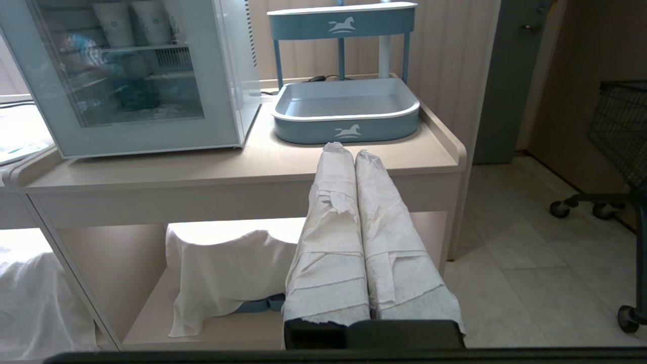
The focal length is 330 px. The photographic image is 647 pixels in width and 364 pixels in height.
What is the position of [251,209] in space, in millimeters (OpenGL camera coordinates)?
(-142, -50, -647)

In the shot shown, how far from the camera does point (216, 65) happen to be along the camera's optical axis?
609 mm

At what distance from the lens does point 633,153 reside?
149.1 cm

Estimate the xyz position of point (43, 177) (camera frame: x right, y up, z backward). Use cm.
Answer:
(-55.3, 1.3, -64.3)

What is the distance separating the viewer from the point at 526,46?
2.034 meters

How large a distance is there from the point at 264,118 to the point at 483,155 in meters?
2.038

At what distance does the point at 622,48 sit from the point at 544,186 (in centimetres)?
82.8

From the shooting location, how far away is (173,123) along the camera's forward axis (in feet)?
2.184

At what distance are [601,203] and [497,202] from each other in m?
0.512

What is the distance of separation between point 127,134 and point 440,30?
994 mm

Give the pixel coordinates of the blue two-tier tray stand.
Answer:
[346, 108]

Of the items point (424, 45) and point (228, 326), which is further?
point (424, 45)

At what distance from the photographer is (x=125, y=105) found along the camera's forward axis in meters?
0.648

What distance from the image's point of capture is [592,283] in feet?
4.738

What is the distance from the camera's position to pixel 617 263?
1.531 m

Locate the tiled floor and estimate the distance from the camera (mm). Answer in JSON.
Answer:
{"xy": [530, 263], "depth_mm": 1541}

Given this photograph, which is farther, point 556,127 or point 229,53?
point 556,127

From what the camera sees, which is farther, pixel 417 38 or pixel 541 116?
pixel 541 116

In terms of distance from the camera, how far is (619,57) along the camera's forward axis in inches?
68.09
